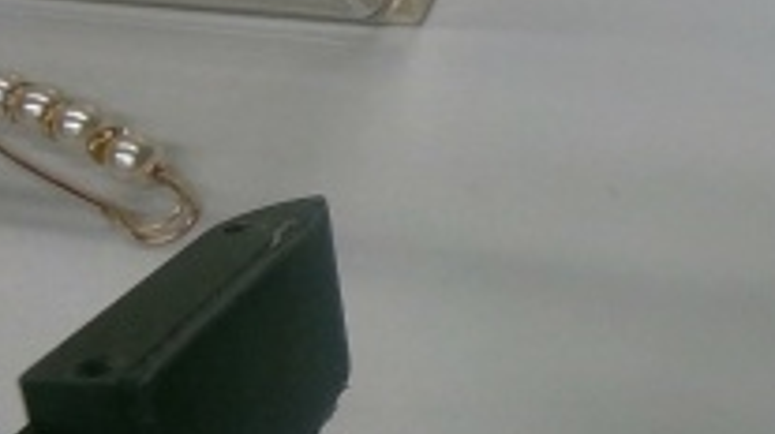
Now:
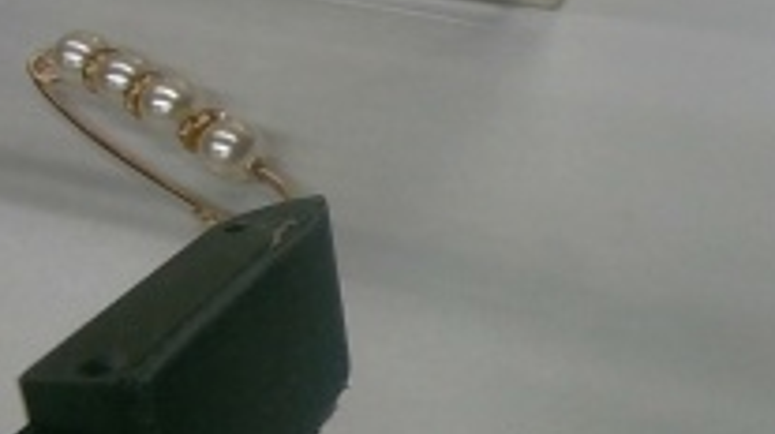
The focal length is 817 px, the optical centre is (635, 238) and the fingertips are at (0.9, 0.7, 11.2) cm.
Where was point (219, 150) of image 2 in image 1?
[123, 160]
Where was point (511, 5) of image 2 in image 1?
[379, 25]
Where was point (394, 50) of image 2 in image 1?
[279, 69]
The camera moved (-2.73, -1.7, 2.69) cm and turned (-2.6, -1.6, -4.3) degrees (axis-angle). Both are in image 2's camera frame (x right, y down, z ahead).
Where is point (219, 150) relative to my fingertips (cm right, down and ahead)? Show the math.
In image 1: (123, 160)
Lens distortion: small
Corrected for the turn = (123, 160) rotated by (2.6, 1.6, 4.3) degrees = (160, 87)
Shift in y = 87 - 150 = -63 px
Pixels from centre = 87 - 238 = -151 px
Depth = (focal length × move down - pixels from centre × move ahead) / shift = (817 × (-1.7) - (-151) × 2.69) / (-63) = (-1388.9 - (-406.19)) / (-63) = -982.71 / (-63) = 15.6 cm
Right of the camera = (x - centre x) × depth / focal length = (219 - 635) × 15.6 / 817 = -7.9 cm
Down from the camera = (y - centre y) × depth / focal length = (150 - 238) × 15.6 / 817 = -1.7 cm
From the fingertips = (right, down, depth) - fingertips = (-7.9, -1.7, 15.6) - (0.9, 0.7, 11.2) = (-8.8, -2.4, 4.4) cm
Between the fingers? no
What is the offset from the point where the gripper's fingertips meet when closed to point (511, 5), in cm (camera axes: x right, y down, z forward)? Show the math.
In image 1: (379, 25)
Lens distortion: small
Corrected for the turn = (379, 25) rotated by (2.6, 1.6, 4.3) degrees = (419, -31)
Shift in x = 419 - 511 = -92 px
Pixels from centre = 419 - 635 = -216 px
Depth = (focal length × move right - pixels from centre × move ahead) / shift = (817 × (-2.73) - (-216) × 2.69) / (-92) = (-2230.41 - (-581.04)) / (-92) = -1649.37 / (-92) = 17.9 cm
Right of the camera = (x - centre x) × depth / focal length = (511 - 635) × 17.9 / 817 = -2.7 cm
Down from the camera = (y - centre y) × depth / focal length = (5 - 238) × 17.9 / 817 = -5.1 cm
From the fingertips = (right, down, depth) - fingertips = (-2.7, -5.1, 17.9) - (0.9, 0.7, 11.2) = (-3.6, -5.8, 6.7) cm
Between the fingers? no
